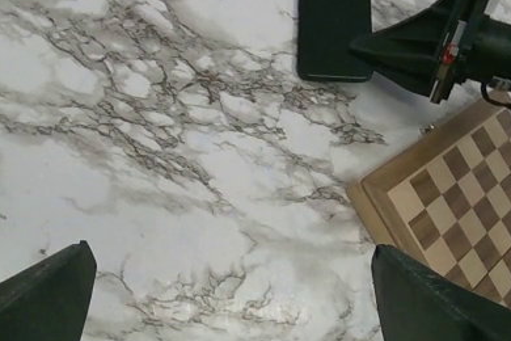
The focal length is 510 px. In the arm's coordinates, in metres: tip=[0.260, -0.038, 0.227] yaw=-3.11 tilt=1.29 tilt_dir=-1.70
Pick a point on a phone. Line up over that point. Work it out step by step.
Phone: pixel (334, 16)
Where the gripper would land: (79, 329)
Offset right in the picture ~ 0.206 m
Offset up in the picture ~ 0.313 m
Picture right, in the arm's axes = (cos(yaw), sin(yaw)) = (cos(-3.11), sin(-3.11)) = (-1.000, -0.032)
Picture up, in the arm's axes = (-sin(yaw), cos(yaw)) = (0.032, -1.000)
Move = offset right * picture right + offset up * picture up = 0.206 * (-1.000, -0.032) + 0.313 * (0.032, -1.000) = (-0.196, -0.320) m
Target = tip + move = (0.260, -0.038) + (-0.196, -0.320) = (0.064, -0.358) m
Length of the move = sqrt((-0.196)**2 + (-0.320)**2) = 0.375 m
Lined up already (within 0.02 m)? 0.375 >= 0.02, so no
